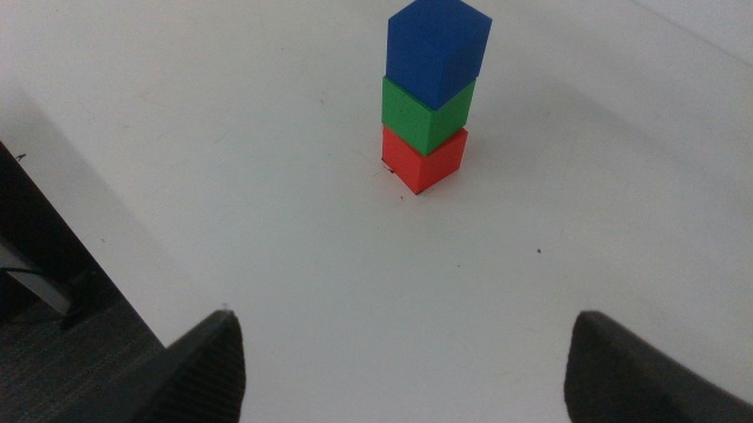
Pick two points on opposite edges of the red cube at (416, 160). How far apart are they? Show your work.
Actual size ≈ 6.8 cm
Opposite edges: (382, 159), (460, 162)
Size in pixels = √((460 − 382)² + (162 − 159)²) = 78 px
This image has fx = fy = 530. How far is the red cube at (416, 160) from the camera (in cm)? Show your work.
Distance from the camera = focal length × actual size / size in pixels = 530 × 6.8 / 78 = 46.2 cm
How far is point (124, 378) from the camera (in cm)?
8.7
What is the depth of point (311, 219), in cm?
44.7
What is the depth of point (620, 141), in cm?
49.8
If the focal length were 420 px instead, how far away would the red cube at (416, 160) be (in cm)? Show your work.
Distance from the camera = focal length × actual size / size in pixels = 420 × 6.8 / 78 = 36.6 cm
